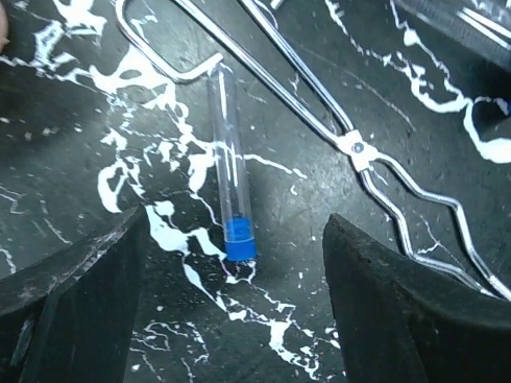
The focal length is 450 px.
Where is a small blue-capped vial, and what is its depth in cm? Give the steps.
Pixel: (236, 216)
Opposite edges: (220, 65), (241, 260)
Size in the image = sqrt((241 - 220)^2 + (260 - 65)^2) = 196 px
Physical size: about 8.4 cm
Depth = focal length * physical size / size in the image = 450 * 8.4 / 196 = 19.3 cm
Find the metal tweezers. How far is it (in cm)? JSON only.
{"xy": [346, 142], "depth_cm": 20.4}
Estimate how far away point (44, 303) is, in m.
0.078
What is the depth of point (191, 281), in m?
0.202
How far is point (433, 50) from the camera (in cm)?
20.6
